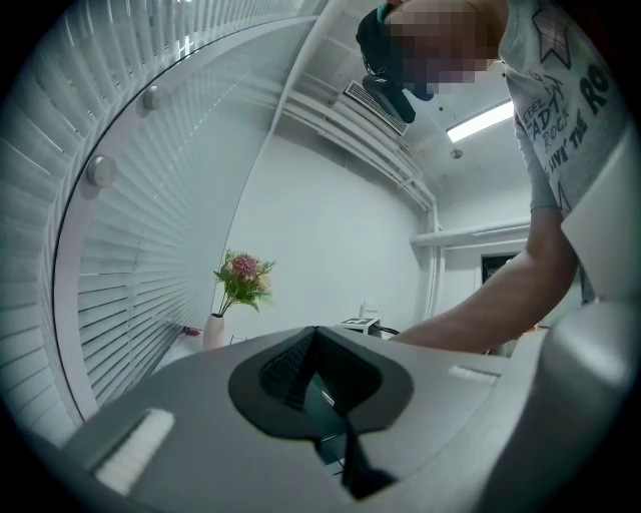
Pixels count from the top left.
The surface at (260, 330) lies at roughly 4 ft from the camera.
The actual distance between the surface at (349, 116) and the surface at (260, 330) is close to 8 ft.
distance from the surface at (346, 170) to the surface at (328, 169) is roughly 1 ft
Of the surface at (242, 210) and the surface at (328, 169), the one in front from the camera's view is the surface at (242, 210).
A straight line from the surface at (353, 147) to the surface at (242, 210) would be 5 ft long.
